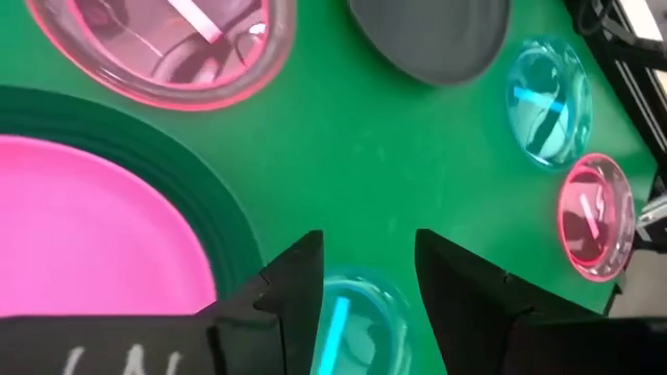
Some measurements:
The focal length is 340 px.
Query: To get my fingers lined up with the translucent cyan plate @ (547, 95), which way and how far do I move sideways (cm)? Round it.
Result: From here, 24 cm to the right.
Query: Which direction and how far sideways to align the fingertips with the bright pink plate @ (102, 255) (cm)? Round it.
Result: From here, 15 cm to the left.
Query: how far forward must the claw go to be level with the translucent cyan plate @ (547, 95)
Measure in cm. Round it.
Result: 32 cm forward.
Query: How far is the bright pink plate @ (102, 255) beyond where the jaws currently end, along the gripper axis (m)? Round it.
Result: 0.07 m from the fingertips.
